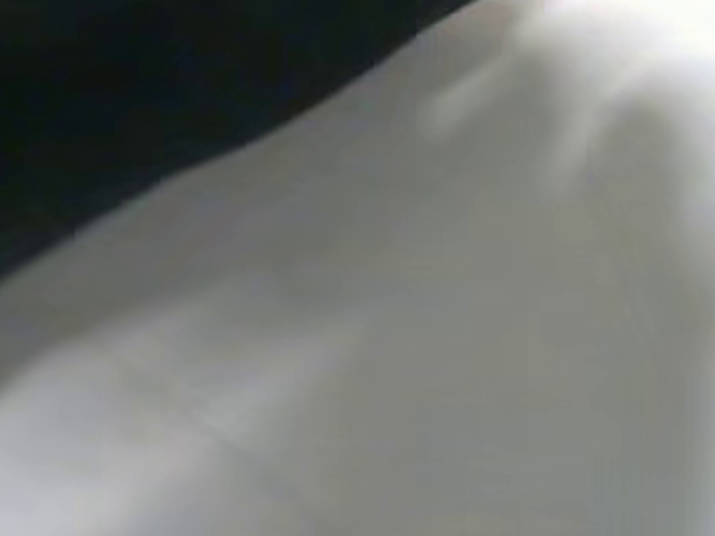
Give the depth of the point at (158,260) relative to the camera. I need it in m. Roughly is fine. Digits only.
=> 0.14
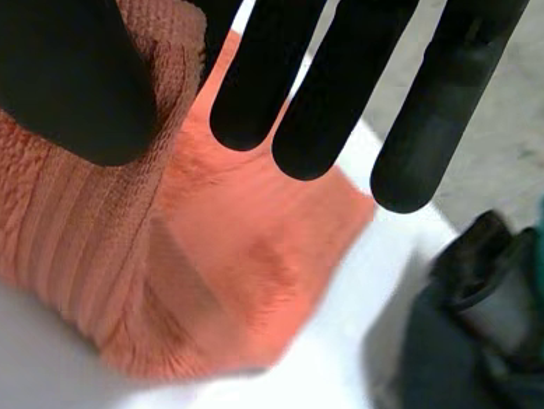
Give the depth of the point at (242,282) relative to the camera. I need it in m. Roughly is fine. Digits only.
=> 0.24
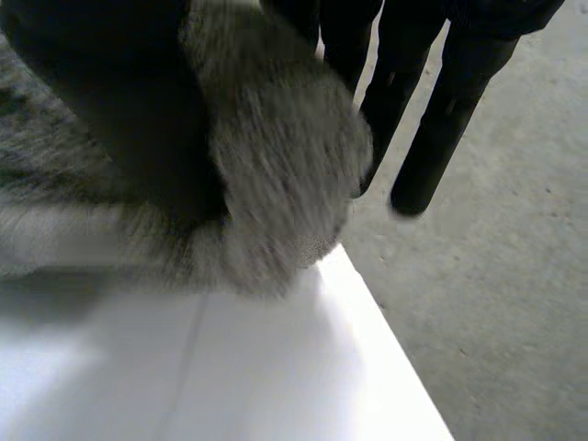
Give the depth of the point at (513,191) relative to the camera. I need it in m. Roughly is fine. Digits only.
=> 0.51
